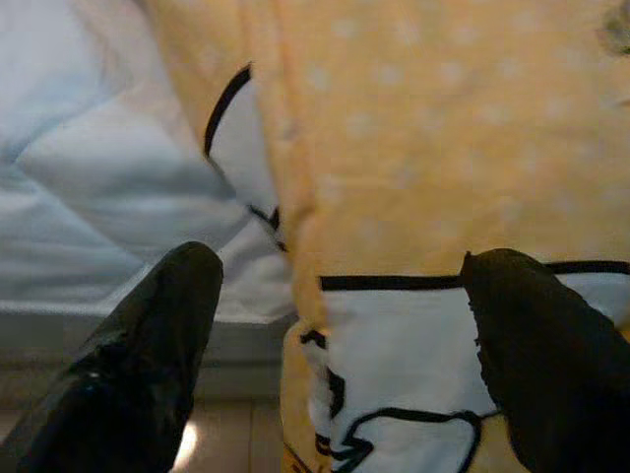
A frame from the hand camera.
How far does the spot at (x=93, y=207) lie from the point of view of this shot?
It's about 23.6 centimetres away.
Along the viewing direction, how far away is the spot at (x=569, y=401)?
Roughly 6.3 centimetres from the viewpoint.
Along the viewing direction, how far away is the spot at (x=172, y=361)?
Somewhere near 6.9 centimetres.
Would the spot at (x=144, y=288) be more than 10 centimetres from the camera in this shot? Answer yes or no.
no
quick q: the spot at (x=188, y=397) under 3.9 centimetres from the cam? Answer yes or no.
no
